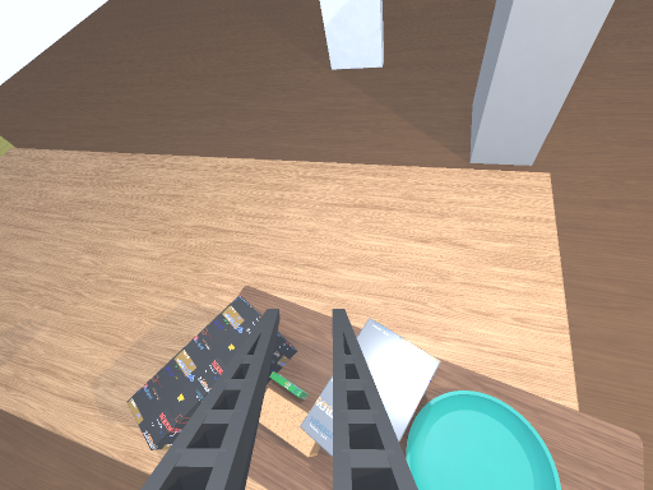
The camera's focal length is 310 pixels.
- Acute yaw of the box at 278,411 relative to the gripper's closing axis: 29 degrees
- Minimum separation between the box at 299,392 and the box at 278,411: 1 centimeter
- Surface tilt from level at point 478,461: 0 degrees
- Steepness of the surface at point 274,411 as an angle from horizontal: 0 degrees
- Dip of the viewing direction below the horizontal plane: 56 degrees
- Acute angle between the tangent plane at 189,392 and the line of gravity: 90 degrees
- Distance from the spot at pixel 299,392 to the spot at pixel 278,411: 4 centimeters
